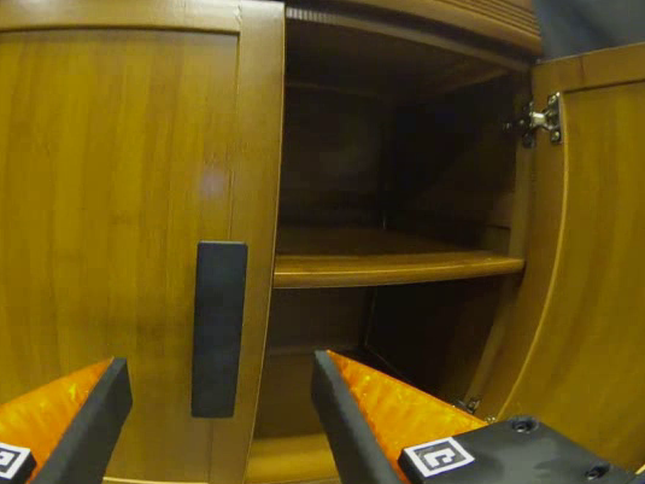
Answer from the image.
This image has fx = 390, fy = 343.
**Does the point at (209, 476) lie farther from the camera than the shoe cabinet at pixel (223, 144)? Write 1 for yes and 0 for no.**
1

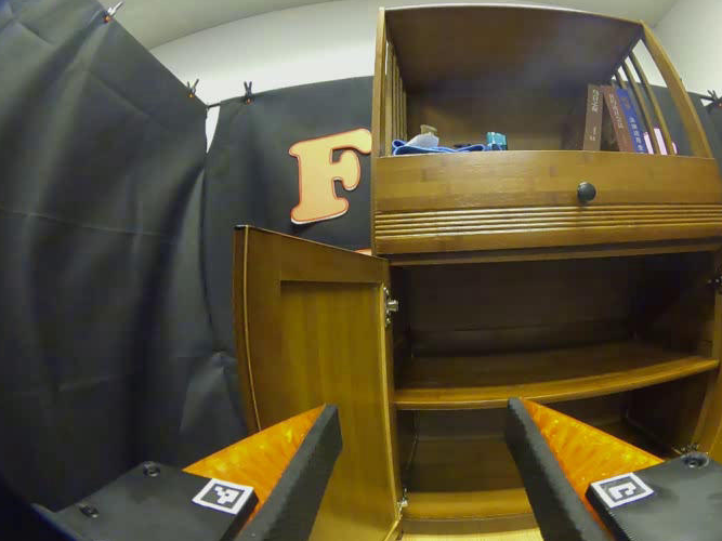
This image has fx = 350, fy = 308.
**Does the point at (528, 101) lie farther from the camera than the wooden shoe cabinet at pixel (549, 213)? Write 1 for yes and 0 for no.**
1

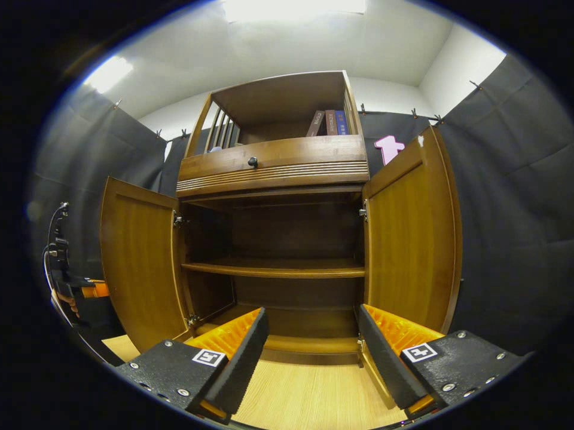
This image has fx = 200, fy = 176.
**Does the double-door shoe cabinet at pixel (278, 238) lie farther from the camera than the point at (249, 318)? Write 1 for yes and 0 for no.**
1

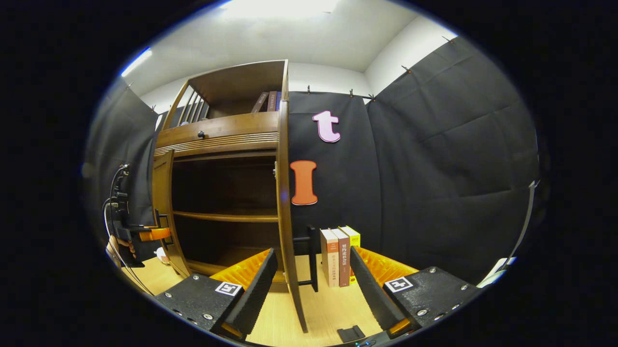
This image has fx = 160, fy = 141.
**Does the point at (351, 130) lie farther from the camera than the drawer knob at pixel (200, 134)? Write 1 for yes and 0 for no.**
1

